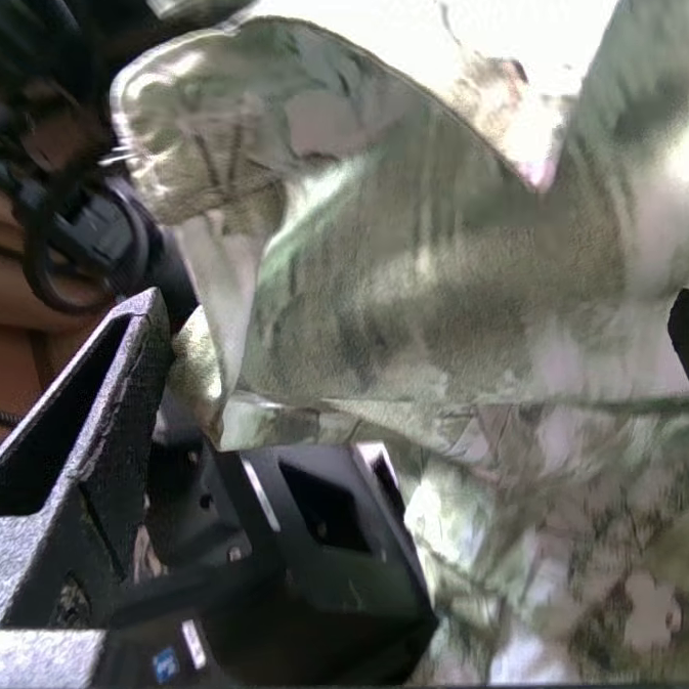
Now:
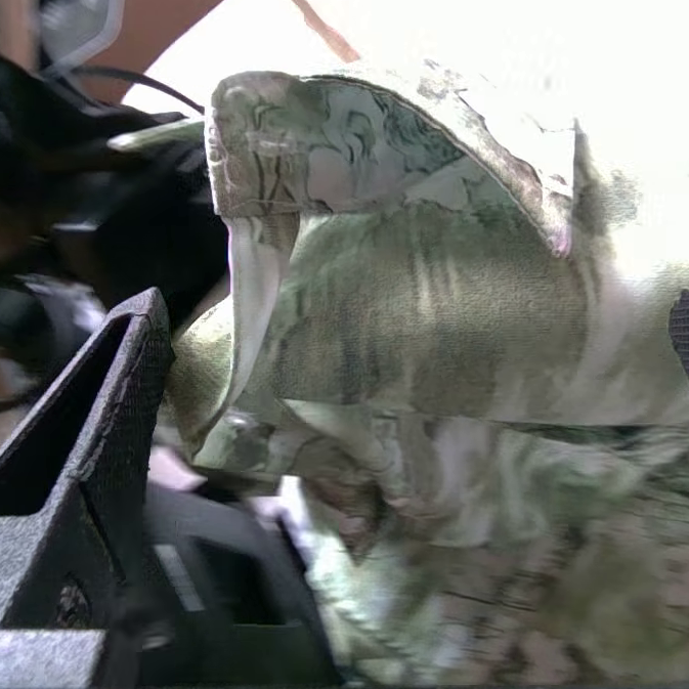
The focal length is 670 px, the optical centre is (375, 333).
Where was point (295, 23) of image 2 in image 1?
out of view
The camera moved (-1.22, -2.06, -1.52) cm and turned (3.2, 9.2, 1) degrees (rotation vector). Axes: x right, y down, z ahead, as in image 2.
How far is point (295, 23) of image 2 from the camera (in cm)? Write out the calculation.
Match in image 1: out of view, so can't triangulate
Estimated depth ~ 72.0 cm
